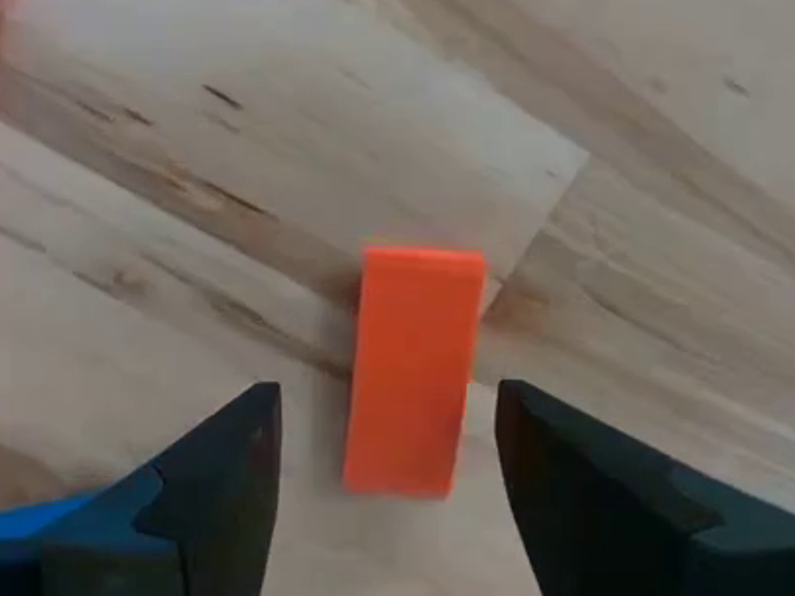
<question>I need the width of the red-orange eraser block.</question>
<answer>Roughly 2.0 centimeters.</answer>
<question>Find the distance between the red-orange eraser block and the camera.</question>
<answer>Close to 10.5 centimeters.</answer>
